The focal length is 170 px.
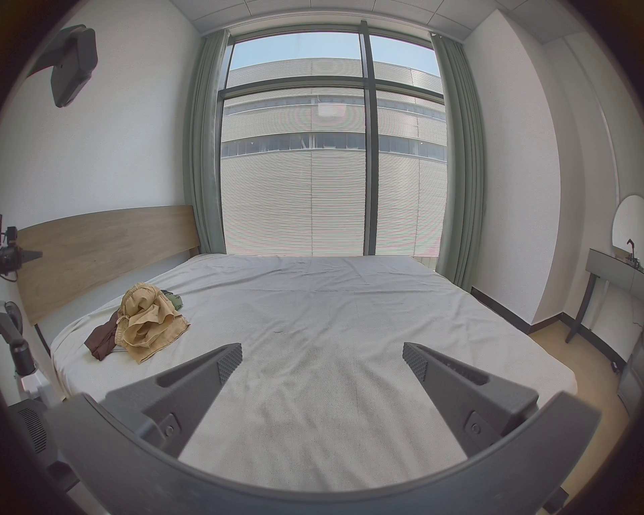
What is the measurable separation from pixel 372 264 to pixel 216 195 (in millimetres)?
1455

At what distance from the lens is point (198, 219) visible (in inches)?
54.19

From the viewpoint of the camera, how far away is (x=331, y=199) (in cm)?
151.0

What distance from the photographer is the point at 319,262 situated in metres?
1.28

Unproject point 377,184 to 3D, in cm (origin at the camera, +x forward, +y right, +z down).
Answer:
(135.7, 46.8, -61.6)

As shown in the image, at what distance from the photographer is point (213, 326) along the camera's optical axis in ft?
1.77

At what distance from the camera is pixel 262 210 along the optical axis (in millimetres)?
1521

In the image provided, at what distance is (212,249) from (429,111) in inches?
97.91

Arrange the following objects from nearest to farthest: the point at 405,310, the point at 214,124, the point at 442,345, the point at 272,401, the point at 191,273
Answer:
the point at 272,401 < the point at 442,345 < the point at 405,310 < the point at 191,273 < the point at 214,124

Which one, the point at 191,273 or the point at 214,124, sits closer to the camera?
the point at 191,273

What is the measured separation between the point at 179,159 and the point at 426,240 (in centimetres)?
244.0

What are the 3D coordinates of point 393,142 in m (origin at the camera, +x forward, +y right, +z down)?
(1.296, 0.635, -1.018)

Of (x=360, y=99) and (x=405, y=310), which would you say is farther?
(x=360, y=99)

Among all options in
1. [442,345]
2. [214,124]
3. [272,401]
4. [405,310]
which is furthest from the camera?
[214,124]

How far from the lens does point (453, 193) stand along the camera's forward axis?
4.104 feet

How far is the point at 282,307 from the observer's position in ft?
2.24

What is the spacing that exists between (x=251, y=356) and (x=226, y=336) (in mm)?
136

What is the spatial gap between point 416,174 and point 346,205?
0.71 meters

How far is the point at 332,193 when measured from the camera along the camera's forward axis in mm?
1497

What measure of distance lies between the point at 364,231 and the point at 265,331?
1.29 meters

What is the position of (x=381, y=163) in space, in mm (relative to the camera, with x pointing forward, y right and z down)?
(1343, 516, -814)

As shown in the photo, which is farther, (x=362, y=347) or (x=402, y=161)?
(x=402, y=161)

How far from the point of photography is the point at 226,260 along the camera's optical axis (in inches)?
52.06
